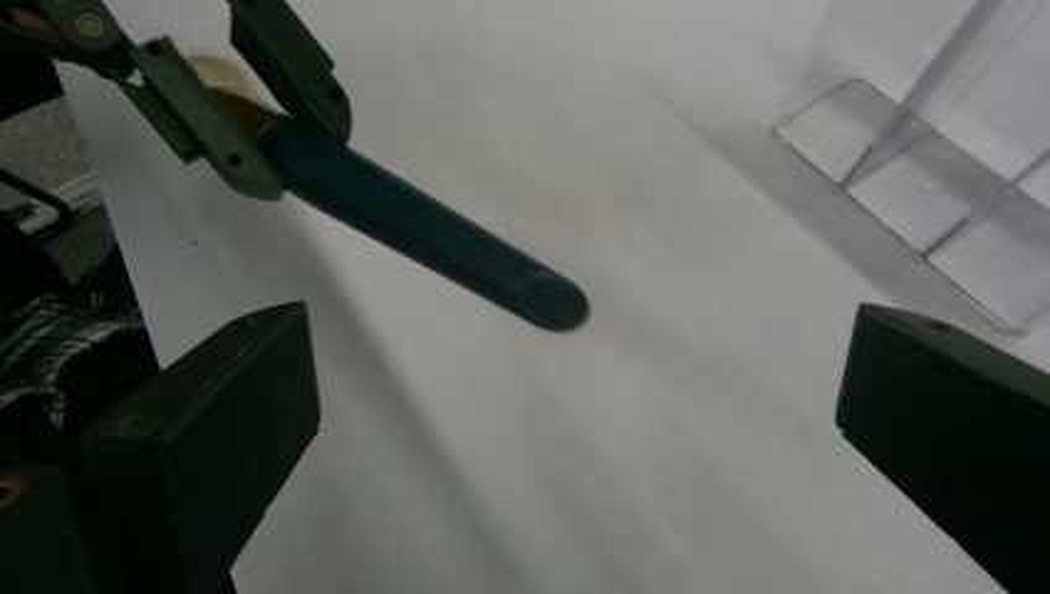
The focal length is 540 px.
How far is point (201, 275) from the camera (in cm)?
23.8
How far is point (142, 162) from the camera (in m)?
0.270
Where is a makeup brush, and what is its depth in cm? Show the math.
Location: (333, 179)
Edge pixels: (361, 228), (394, 176)
Apparent size = √((394 - 361)² + (228 - 176)²) = 62 px
True size ≈ 1.6 cm
Depth = focal length · true size / apparent size = 540 · 1.6 / 62 = 13.9 cm
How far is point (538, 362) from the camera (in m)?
0.208
